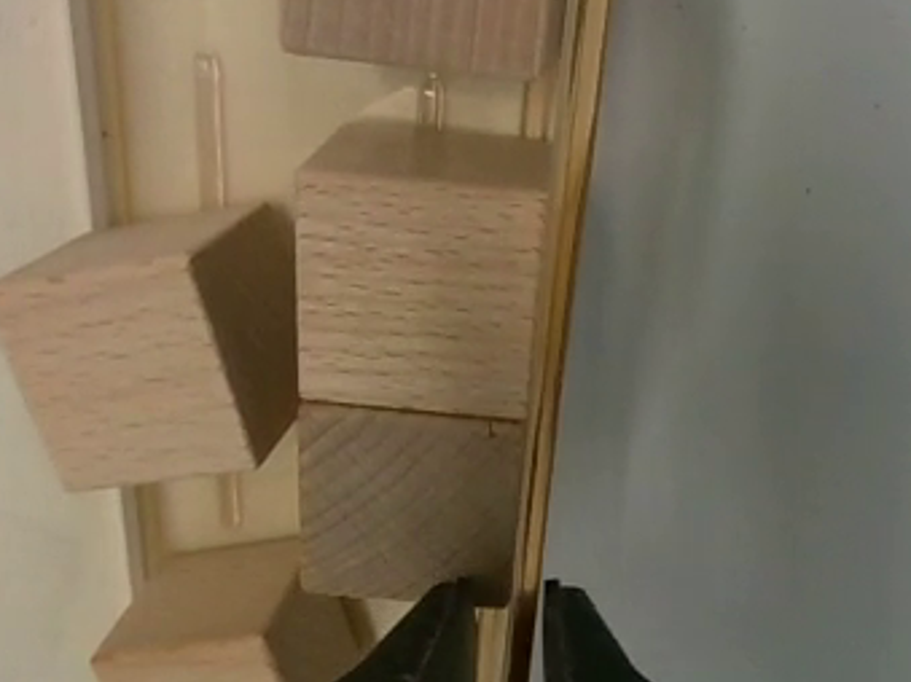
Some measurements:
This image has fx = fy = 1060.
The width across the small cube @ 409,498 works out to 29 millimeters.
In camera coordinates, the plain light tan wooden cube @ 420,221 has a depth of 124 millimeters.
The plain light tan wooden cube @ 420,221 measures 29 millimeters across.
